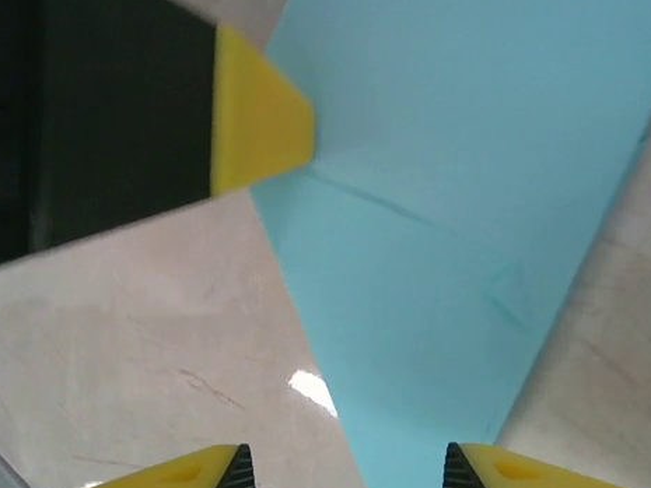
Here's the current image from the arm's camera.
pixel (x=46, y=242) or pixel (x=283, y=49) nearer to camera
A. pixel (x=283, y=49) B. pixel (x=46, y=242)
B
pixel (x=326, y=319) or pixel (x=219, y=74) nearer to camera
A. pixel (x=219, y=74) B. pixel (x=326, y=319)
A
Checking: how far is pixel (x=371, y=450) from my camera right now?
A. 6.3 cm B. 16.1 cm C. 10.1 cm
B
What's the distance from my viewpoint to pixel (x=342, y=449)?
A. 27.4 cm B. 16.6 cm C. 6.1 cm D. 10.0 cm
B
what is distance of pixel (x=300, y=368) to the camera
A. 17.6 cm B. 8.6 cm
A
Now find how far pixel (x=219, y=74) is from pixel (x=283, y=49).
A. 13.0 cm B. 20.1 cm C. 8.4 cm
C
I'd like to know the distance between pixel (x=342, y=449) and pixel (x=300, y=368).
2.8 cm
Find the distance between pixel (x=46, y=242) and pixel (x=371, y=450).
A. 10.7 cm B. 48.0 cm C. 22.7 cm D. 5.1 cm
A
